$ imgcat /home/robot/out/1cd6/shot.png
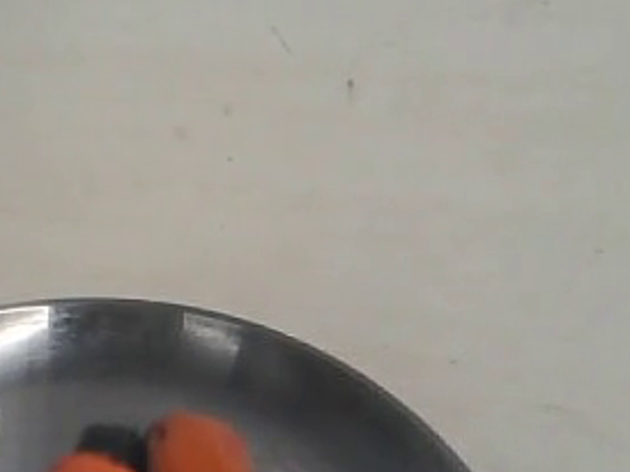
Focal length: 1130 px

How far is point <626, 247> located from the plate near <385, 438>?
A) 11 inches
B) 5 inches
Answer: B) 5 inches
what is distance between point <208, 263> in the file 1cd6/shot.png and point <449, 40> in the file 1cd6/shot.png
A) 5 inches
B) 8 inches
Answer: B) 8 inches
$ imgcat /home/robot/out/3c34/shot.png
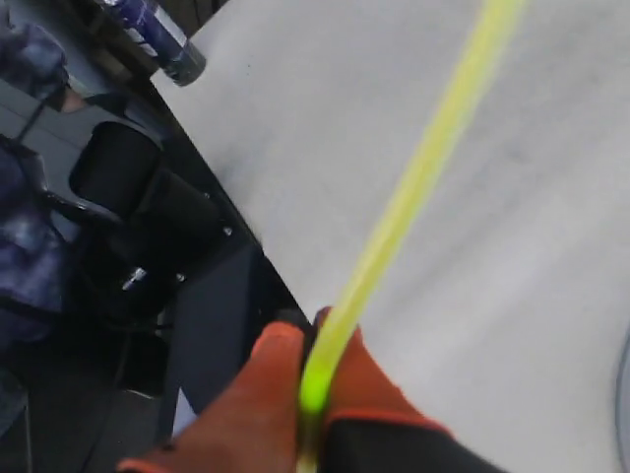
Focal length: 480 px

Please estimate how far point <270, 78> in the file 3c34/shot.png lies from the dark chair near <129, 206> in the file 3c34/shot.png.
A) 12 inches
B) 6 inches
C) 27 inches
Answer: A) 12 inches
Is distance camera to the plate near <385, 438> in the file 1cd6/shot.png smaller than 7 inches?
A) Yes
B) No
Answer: B) No
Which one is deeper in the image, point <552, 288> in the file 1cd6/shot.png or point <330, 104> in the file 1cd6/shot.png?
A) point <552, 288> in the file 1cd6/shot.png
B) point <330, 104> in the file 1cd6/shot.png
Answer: B) point <330, 104> in the file 1cd6/shot.png
